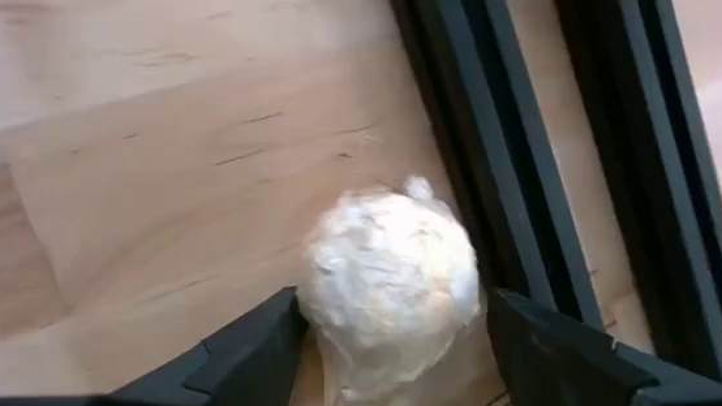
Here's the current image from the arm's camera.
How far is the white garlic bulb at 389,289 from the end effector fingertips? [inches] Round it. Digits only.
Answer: 1
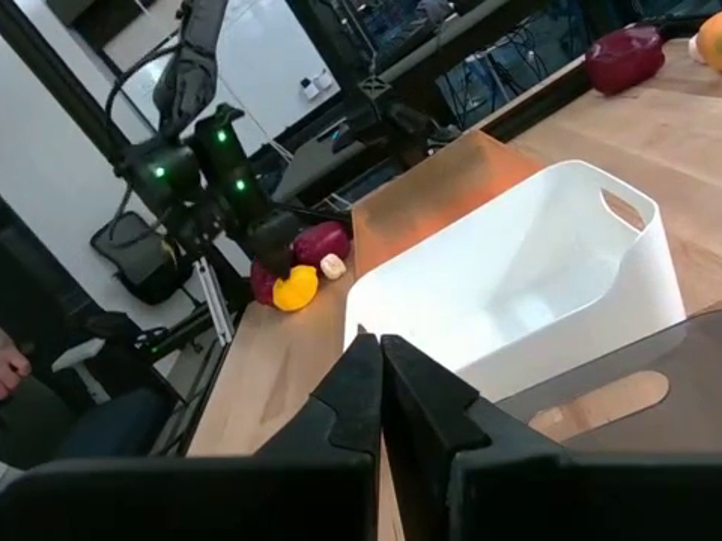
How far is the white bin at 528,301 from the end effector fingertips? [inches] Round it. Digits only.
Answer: 12
